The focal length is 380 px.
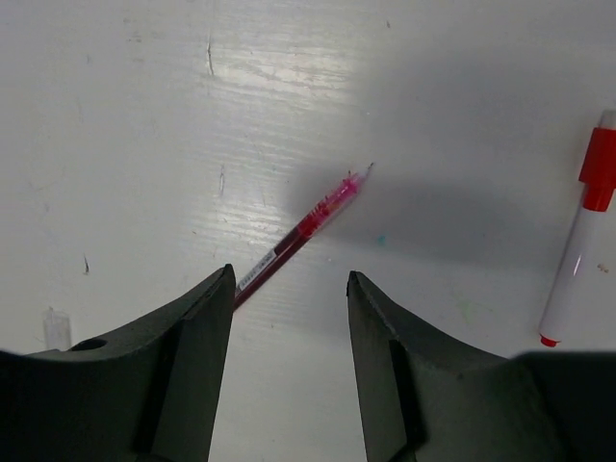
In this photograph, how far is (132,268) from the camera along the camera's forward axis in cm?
22.1

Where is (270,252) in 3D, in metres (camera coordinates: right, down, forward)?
(-0.019, 0.010, 0.202)

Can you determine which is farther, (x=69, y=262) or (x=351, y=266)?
(x=69, y=262)

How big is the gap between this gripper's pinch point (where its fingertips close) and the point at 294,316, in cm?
7.0

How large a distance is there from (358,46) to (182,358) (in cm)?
14.2

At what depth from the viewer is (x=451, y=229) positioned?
18.1 cm

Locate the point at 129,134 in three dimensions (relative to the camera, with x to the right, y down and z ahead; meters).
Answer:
(-0.091, -0.051, 0.193)

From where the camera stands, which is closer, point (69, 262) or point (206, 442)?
point (206, 442)

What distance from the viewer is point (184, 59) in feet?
0.577

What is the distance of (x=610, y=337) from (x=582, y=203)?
73 millimetres

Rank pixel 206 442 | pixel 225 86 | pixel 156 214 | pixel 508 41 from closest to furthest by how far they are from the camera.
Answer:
pixel 206 442 < pixel 508 41 < pixel 225 86 < pixel 156 214

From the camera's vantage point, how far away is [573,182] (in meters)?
0.165

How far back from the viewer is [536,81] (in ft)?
0.508

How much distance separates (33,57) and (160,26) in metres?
0.072

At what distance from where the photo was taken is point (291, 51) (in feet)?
0.548

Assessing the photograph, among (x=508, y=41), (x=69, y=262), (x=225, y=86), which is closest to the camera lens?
(x=508, y=41)

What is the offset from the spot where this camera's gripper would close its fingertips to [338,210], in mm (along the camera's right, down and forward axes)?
(22, -29, 38)

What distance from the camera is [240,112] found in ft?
0.590

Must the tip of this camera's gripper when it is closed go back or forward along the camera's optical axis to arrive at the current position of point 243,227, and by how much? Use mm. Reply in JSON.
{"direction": "forward", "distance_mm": 50}

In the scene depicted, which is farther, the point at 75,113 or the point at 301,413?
the point at 301,413

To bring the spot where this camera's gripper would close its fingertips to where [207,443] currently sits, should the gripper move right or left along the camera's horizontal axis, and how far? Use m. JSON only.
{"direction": "left", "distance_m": 0.024}

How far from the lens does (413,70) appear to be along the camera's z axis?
161 millimetres

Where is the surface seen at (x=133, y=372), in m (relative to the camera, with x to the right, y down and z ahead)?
(-0.029, 0.023, 0.062)

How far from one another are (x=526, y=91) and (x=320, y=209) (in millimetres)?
103

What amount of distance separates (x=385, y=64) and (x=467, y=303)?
124 millimetres

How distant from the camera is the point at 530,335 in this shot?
0.632ft

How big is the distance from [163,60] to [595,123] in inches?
7.63
